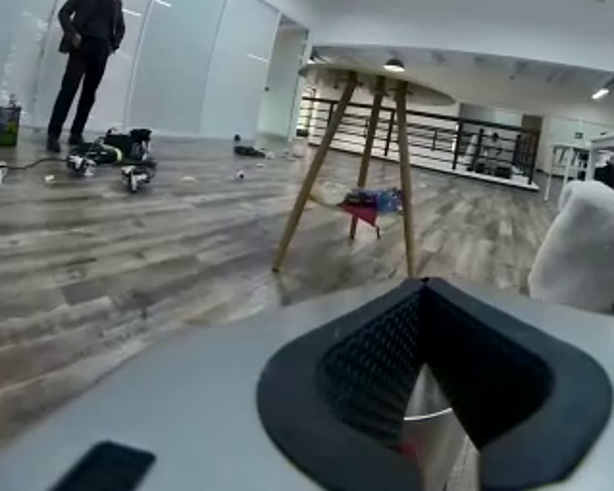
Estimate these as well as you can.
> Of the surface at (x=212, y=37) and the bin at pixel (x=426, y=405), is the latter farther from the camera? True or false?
False
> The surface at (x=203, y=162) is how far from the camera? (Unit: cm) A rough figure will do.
The surface at (x=203, y=162) sits about 270cm away.
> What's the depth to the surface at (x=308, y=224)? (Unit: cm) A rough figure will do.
Looks like 160cm.
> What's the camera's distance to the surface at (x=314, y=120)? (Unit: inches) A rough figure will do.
Somewhere near 214in.
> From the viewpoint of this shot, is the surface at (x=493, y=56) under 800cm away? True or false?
True
